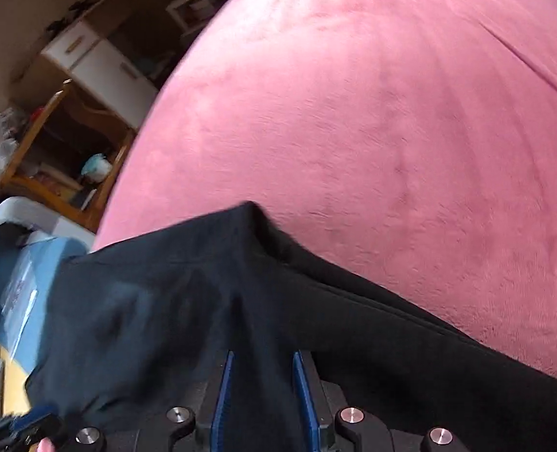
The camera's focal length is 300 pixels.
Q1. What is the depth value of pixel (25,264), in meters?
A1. 0.739 m

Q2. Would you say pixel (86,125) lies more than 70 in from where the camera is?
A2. no

